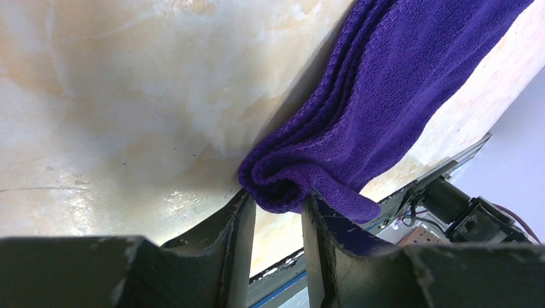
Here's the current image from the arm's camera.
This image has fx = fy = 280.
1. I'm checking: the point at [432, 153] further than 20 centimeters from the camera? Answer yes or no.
Yes
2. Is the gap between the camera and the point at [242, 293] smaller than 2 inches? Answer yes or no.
No
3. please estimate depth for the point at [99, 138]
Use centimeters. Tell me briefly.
From the viewpoint of this photo, the point at [99, 138] is 8.4 centimeters away.
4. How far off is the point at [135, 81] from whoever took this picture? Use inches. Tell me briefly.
In camera coordinates, the point at [135, 81] has a depth of 3.2 inches.
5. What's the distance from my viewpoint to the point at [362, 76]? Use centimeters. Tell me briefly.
Looking through the camera, the point at [362, 76] is about 12.8 centimeters away.
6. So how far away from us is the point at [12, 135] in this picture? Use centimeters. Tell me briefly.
The point at [12, 135] is at a depth of 7.0 centimeters.
